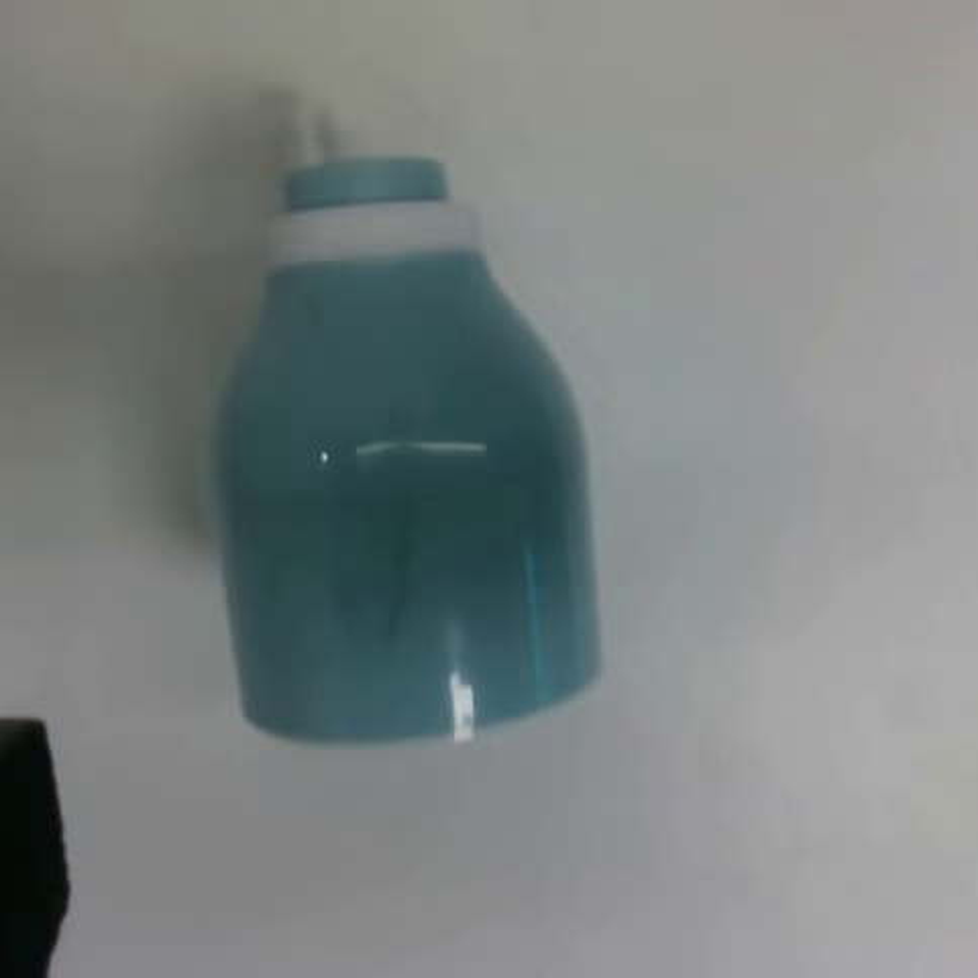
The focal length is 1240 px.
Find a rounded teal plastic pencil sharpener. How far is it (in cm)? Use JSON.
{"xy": [402, 530], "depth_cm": 17.8}
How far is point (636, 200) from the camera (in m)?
0.267
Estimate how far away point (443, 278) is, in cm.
19.0
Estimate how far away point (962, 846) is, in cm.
28.6
